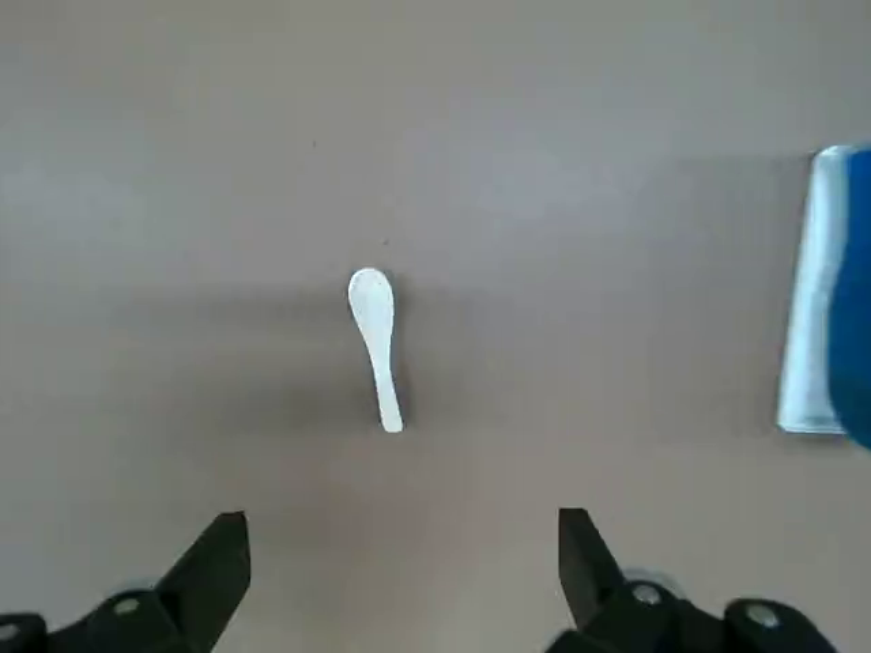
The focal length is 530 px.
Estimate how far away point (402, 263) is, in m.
0.444
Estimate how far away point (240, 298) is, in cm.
45.3
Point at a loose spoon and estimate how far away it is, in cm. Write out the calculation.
Pixel: (374, 342)
Edges: (363, 268), (402, 411)
Size in the image = sqrt((402 - 363)^2 + (411 - 268)^2) = 148 px
Real size ≈ 13.0 cm
Depth = focal length * real size / size in the image = 530 * 13.0 / 148 = 46.6 cm
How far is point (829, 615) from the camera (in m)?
0.487
